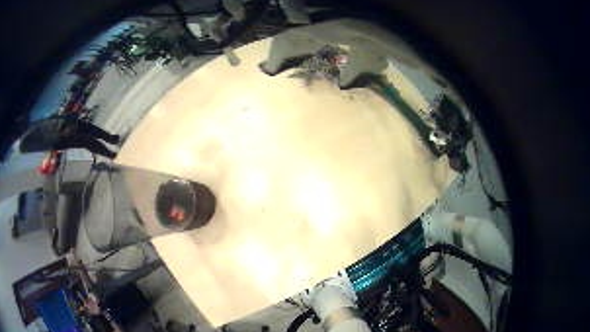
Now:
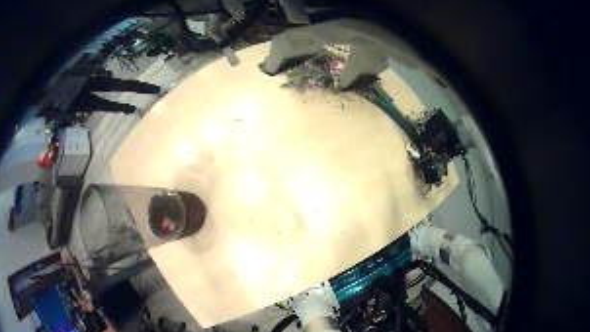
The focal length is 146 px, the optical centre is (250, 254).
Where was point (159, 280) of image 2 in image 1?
[167, 281]
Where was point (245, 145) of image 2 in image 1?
[253, 134]
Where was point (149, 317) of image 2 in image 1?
[157, 320]
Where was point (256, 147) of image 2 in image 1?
[265, 136]
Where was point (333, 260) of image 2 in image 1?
[349, 248]
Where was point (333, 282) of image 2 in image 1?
[348, 272]
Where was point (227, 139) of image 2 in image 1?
[235, 130]
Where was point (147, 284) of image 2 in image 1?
[155, 286]
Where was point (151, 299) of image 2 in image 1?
[159, 302]
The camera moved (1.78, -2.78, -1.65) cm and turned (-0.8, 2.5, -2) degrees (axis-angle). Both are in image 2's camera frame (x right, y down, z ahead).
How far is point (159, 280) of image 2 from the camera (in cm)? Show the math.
In image 1: (167, 281)
Lens distortion: too large to triangulate
Estimated depth ≈ 143.0 cm
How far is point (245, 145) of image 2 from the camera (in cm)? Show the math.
In image 1: (253, 134)
Lens distortion: too large to triangulate
Estimated depth ≈ 30.2 cm
